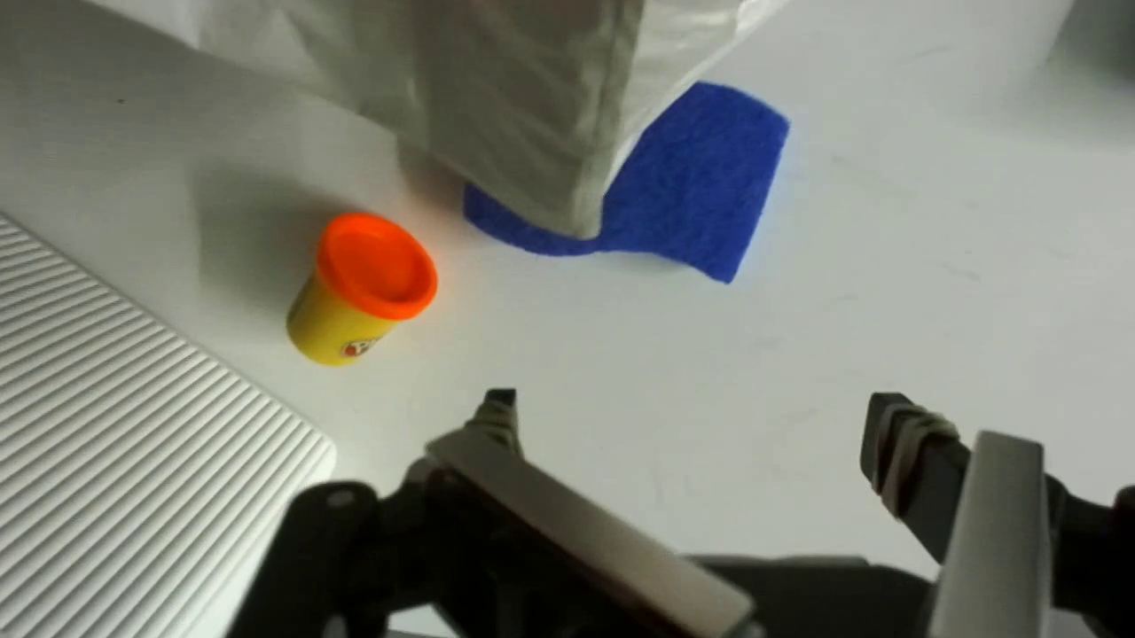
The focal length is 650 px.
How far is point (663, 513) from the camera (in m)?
0.34
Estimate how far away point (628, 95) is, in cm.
13.7
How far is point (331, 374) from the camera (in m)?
0.34
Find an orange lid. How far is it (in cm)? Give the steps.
Location: (376, 264)
Endpoints: (324, 231), (430, 301)
Apparent span = sqrt((430 - 324)^2 + (301 - 231)^2) = 127 px
Real span: about 4.9 cm
Distance from the camera = focal length * real span / apparent span = 650 * 4.9 / 127 = 25.1 cm
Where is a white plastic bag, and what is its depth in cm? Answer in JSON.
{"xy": [521, 85], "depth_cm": 14.6}
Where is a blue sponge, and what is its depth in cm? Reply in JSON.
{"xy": [687, 193], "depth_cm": 23.8}
